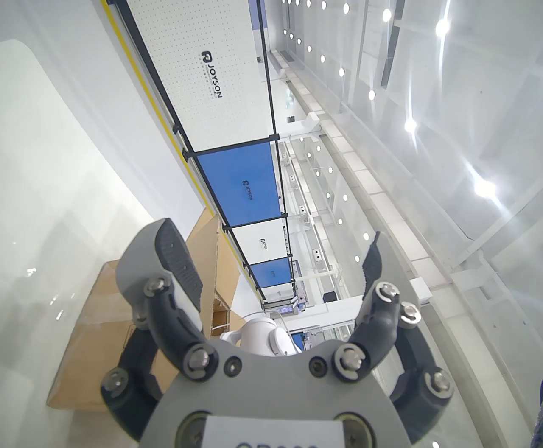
I need to know: is the box at column 106, row 323 nearer the camera than pixel column 135, row 95 is?
a) No
b) Yes
=> b)
Which is closer to the camera if you compare pixel column 294, row 145 and pixel column 107, row 258?
a) pixel column 294, row 145
b) pixel column 107, row 258
=> b)
Determine the additional camera distance of pixel column 384, row 38 over pixel column 234, row 36.
a) 17.96 metres
b) 5.24 metres
c) 2.83 metres
d) 9.70 metres
=> b)
Depth estimate for pixel column 445, row 357, please.
a) 4.07 metres
b) 1.64 metres
c) 2.58 metres
d) 6.43 metres
=> d)
